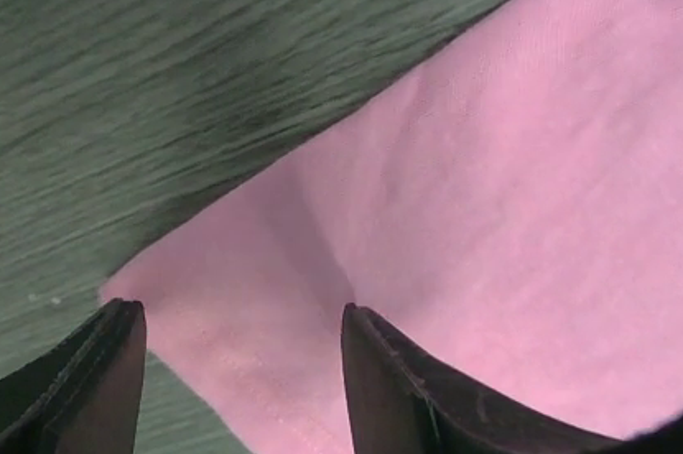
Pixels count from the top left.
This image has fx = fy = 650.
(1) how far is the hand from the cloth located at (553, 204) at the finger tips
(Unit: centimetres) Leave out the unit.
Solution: 7.2
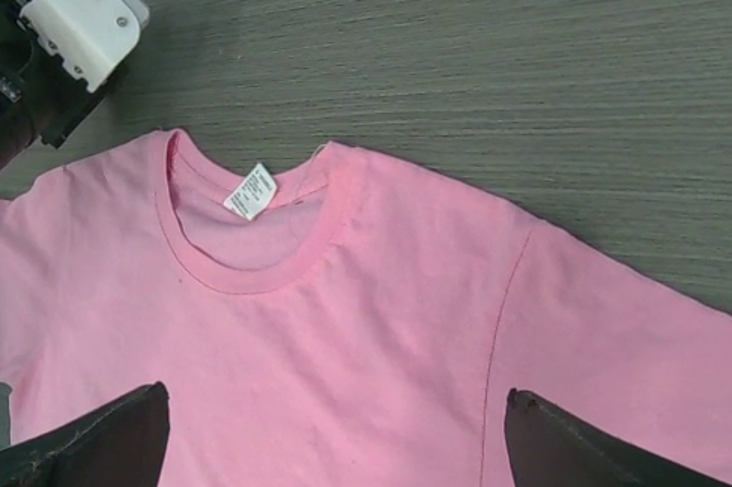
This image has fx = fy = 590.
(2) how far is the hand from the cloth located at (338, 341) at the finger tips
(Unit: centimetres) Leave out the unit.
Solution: 21.9
